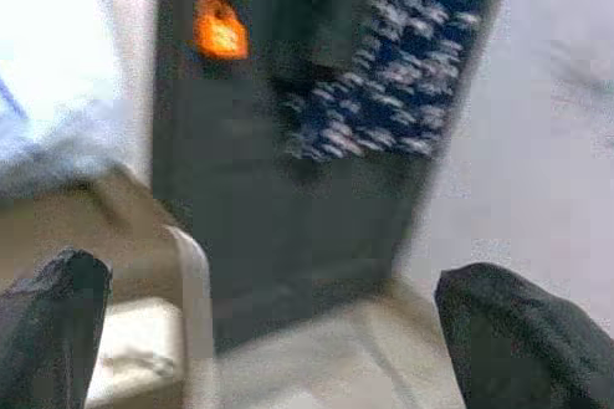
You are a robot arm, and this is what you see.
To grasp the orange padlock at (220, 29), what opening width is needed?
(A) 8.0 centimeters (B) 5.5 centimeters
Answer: (A) 8.0 centimeters
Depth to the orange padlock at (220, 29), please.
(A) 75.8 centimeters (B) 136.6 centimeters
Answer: (A) 75.8 centimeters
